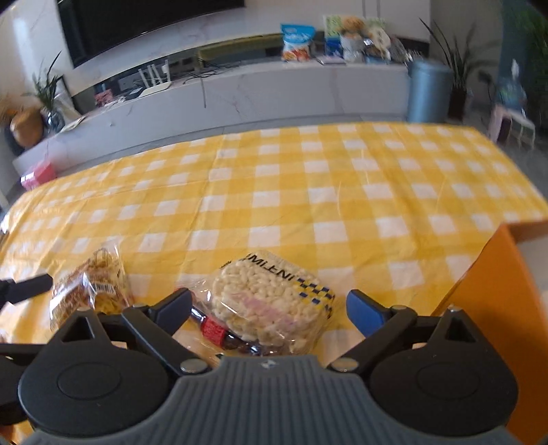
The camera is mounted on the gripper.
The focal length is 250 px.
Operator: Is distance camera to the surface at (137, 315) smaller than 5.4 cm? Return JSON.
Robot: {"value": false}
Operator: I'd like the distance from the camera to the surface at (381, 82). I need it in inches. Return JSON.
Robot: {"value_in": 45.1}
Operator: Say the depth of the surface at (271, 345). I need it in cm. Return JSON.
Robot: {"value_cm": 14.4}
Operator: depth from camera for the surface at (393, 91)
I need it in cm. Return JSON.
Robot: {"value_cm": 117.1}
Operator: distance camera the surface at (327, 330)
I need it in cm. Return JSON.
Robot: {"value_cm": 17.9}
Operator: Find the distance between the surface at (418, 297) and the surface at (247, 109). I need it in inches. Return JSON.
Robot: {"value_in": 53.0}
